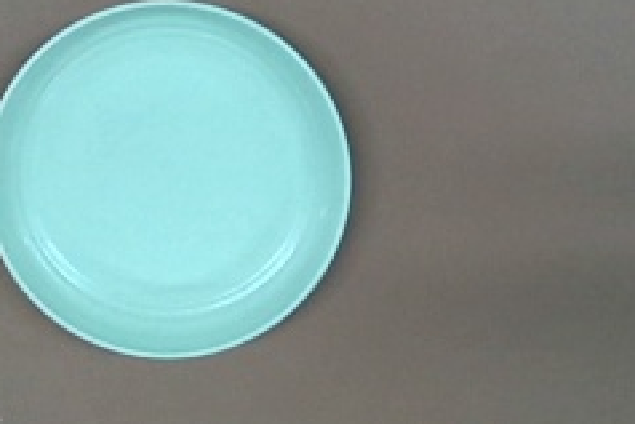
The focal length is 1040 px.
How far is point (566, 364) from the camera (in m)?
0.593
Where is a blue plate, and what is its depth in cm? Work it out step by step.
Pixel: (166, 148)
Endpoints: (168, 1), (168, 356)
Size in the image = 356 - 1 = 355 px
Physical size ≈ 19.7 cm
Distance = focal length * physical size / size in the image = 1040 * 19.7 / 355 = 57.7 cm
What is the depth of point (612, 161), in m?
0.578
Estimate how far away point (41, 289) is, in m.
0.572
